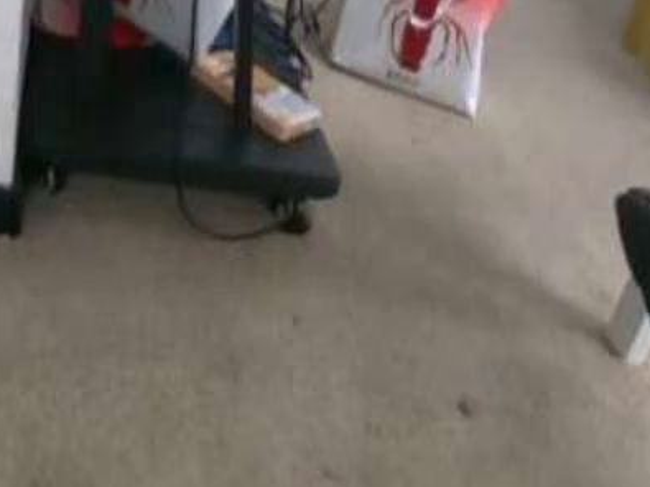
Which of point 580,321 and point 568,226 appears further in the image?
point 568,226

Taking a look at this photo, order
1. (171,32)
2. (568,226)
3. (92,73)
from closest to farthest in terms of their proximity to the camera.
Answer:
1. (92,73)
2. (171,32)
3. (568,226)

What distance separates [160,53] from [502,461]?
618 mm

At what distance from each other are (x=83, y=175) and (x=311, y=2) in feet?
2.731

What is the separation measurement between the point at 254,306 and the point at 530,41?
4.249 ft

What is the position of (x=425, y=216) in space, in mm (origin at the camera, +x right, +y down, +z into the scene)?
(144, -29, 1197)

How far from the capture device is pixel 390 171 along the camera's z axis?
1.263 metres

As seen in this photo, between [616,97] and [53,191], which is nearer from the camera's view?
[53,191]

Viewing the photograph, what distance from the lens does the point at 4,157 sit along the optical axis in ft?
2.732

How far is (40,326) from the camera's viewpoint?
0.779 metres

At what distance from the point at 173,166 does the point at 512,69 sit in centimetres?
104.7

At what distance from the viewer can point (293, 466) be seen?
761 millimetres

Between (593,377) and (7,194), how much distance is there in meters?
0.714

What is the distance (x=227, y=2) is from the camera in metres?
1.011

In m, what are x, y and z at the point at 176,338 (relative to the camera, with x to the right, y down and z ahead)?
(-0.156, 0.076, 0.832)

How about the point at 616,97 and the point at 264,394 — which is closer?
the point at 264,394

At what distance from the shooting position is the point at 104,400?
74.0 cm

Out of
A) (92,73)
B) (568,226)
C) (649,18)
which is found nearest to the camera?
(92,73)

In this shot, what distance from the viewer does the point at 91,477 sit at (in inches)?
26.43

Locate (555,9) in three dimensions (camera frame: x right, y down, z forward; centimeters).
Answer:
(63.9, -49.3, 230.8)

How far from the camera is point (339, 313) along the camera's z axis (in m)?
0.957

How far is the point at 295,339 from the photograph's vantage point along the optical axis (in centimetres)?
89.5

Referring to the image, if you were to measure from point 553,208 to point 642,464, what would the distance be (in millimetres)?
469
